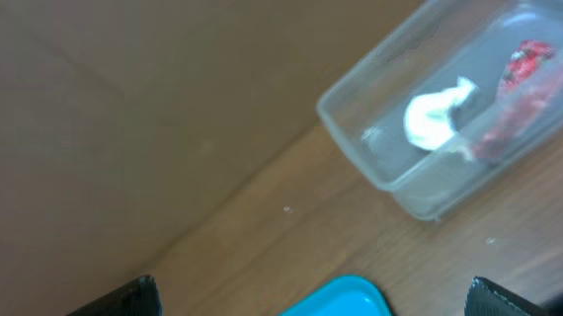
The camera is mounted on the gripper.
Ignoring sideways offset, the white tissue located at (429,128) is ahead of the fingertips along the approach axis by 30.3 centimetres.
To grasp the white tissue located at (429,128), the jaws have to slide right.
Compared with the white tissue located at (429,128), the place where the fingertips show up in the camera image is lower.
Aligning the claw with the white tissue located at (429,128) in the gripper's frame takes 14.0 centimetres to the right and 3.6 centimetres down.
